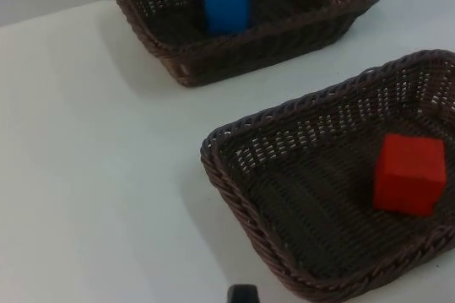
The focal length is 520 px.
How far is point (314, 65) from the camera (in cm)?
62.6
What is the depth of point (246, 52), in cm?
57.9
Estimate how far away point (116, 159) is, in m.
0.537
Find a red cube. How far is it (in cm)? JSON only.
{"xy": [409, 169], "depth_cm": 43.4}
